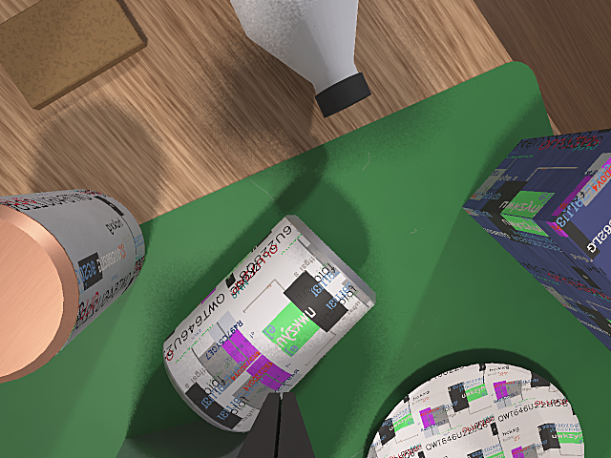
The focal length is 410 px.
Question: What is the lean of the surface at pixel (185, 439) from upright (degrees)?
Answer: 0°.

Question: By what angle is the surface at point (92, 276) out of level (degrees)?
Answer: 90°.

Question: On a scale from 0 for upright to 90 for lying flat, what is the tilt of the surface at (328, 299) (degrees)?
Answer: 84°.

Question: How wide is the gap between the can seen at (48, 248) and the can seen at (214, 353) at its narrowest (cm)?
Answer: 3.6 cm.

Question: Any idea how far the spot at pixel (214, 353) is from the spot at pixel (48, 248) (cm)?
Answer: 9.4 cm.

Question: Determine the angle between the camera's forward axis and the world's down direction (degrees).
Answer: 10°.

